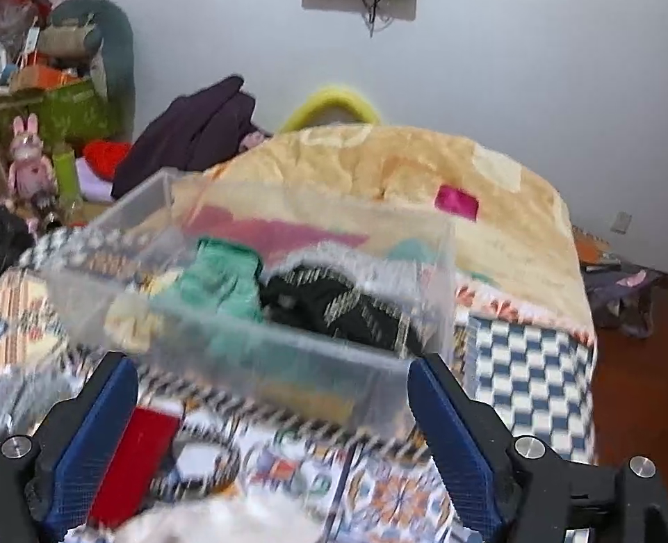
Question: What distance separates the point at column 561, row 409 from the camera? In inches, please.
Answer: 10 in

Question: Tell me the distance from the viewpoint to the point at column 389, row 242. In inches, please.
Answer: 14 in

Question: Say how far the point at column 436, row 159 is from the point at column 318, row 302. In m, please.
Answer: 0.66 m

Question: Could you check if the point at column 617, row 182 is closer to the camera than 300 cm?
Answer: yes

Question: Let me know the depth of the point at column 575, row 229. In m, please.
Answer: 1.55 m

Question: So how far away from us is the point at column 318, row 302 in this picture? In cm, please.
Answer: 24 cm

